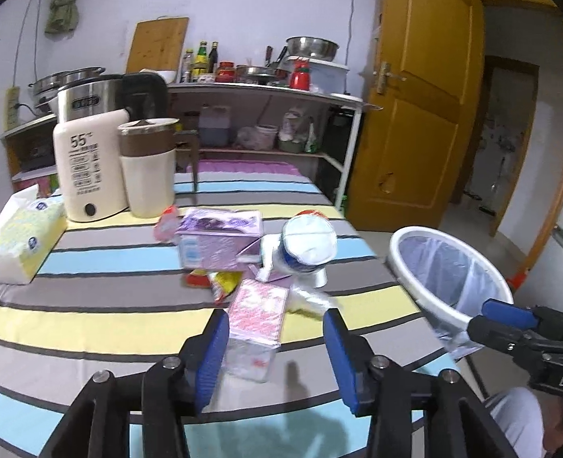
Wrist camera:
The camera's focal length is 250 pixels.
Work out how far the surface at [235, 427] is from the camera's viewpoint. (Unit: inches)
5 in.
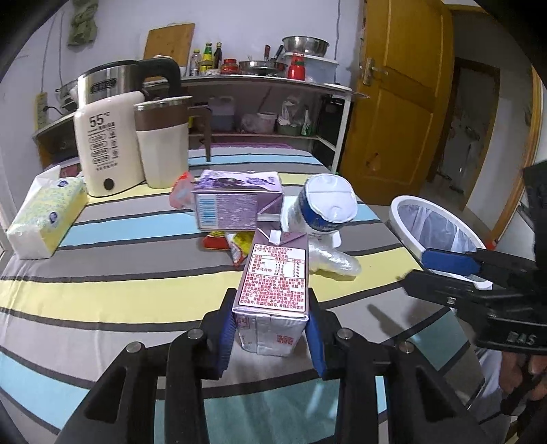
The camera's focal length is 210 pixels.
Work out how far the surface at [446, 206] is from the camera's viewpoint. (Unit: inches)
67 in.
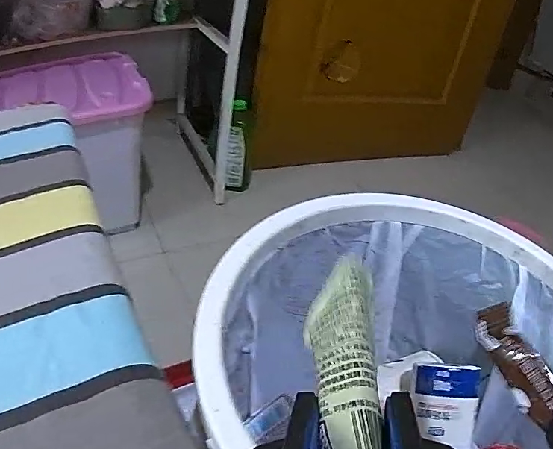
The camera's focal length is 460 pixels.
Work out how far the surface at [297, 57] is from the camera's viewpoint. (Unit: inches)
44 in.
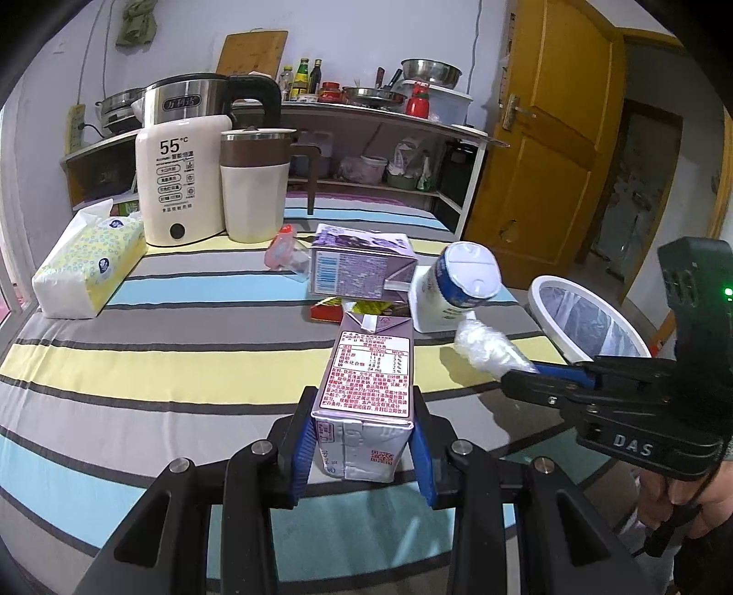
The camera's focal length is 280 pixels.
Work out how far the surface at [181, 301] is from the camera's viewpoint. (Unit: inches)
8 in.
